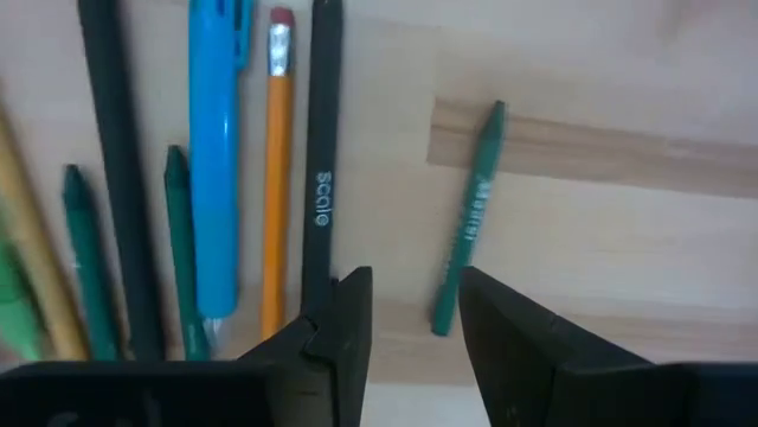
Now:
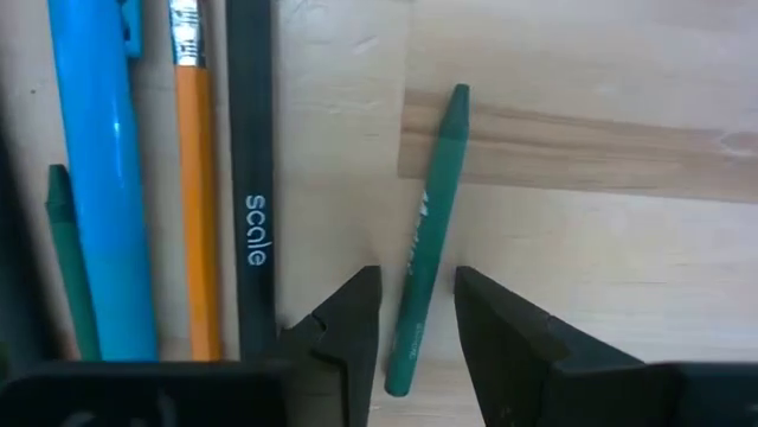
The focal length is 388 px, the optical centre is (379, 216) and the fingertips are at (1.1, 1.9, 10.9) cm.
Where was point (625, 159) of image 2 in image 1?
[598, 156]
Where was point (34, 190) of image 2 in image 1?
[155, 164]
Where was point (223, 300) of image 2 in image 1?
[290, 253]
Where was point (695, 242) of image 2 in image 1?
[650, 220]
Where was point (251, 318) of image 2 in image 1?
[312, 268]
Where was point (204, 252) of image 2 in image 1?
[282, 213]
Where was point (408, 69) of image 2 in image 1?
[437, 81]
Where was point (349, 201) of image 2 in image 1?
[393, 180]
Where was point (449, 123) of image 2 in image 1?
[490, 129]
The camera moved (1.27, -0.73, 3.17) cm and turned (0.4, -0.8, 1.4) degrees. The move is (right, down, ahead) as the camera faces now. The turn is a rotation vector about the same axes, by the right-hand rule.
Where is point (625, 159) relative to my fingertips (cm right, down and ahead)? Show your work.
In image 1: (598, 156)
Lens distortion: small
Without the rotation = (598, 156) rotated by (-0.4, 0.8, -1.4) degrees = (603, 153)
Parallax in x = 603 - 625 = -22 px
Pixels from centre = 603 - 379 = 224 px
Depth = (focal length * move right - pixels from centre * move ahead) / parallax = (388 * 1.27 - 224 * 3.17) / (-22) = (492.76 - 710.08) / (-22) = -217.32 / (-22) = 9.9 cm
Right of the camera = (x - centre x) * depth / focal length = (625 - 379) * 9.9 / 388 = 6.3 cm
Down from the camera = (y - centre y) * depth / focal length = (159 - 216) * 9.9 / 388 = -1.5 cm
From the fingertips = (right, down, depth) - fingertips = (6.3, -1.5, 9.9) - (1.1, 1.9, 10.9) = (5.2, -3.4, -1.0) cm
Would the fingertips close on that exact spot? no
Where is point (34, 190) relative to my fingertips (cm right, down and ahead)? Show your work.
In image 1: (155, 164)
Lens distortion: small
Without the rotation = (155, 164) rotated by (-0.4, 0.8, -1.4) degrees = (161, 173)
Parallax in x = 161 - 34 = 127 px
Pixels from centre = 161 - 379 = -218 px
Depth = (focal length * move right - pixels from centre * move ahead) / parallax = (388 * 1.27 - (-218) * 3.17) / 127 = (492.76 - (-691.06)) / 127 = 1183.82 / 127 = 9.3 cm
Right of the camera = (x - centre x) * depth / focal length = (34 - 379) * 9.3 / 388 = -8.3 cm
Down from the camera = (y - centre y) * depth / focal length = (190 - 216) * 9.3 / 388 = -0.6 cm
From the fingertips = (right, down, depth) - fingertips = (-8.3, -0.6, 9.3) - (1.1, 1.9, 10.9) = (-9.4, -2.5, -1.6) cm
Would the fingertips close on that exact spot? no
